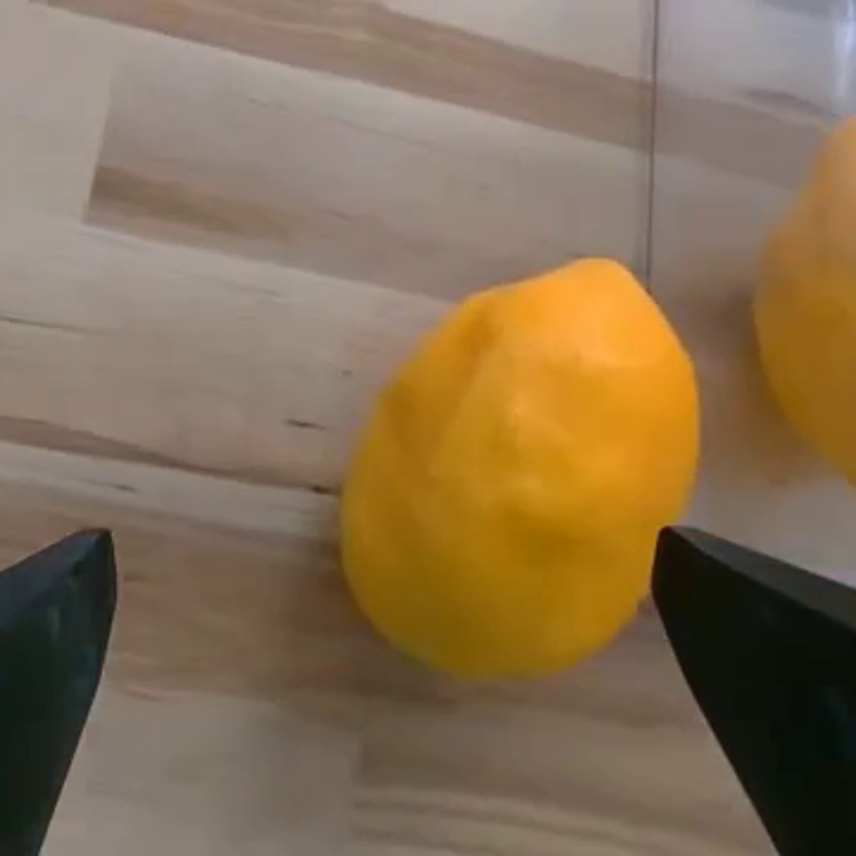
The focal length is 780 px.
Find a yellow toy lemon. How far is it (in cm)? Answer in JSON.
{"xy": [529, 448], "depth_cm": 12.3}
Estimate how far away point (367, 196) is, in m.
0.17
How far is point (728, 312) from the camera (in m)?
0.18
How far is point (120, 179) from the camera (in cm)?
16.2
